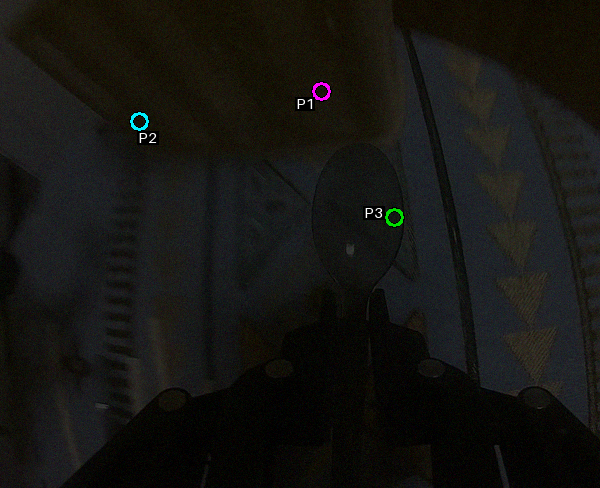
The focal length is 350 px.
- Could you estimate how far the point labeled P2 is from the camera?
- 171 millimetres.
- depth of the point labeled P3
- 120 millimetres.
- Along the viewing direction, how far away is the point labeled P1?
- 129 millimetres.
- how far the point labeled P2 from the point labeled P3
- 147 millimetres.
